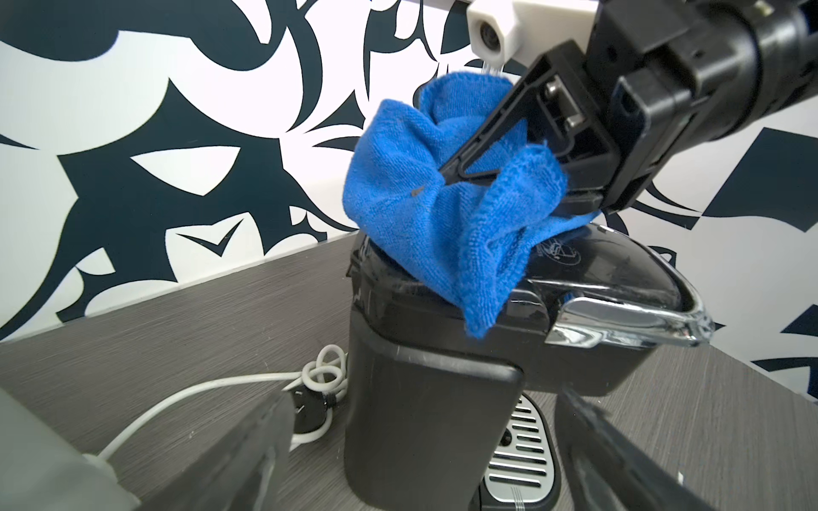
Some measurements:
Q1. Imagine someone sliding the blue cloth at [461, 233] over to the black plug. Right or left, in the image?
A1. left

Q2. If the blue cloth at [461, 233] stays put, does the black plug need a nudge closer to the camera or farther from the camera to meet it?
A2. closer

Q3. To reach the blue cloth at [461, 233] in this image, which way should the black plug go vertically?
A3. up

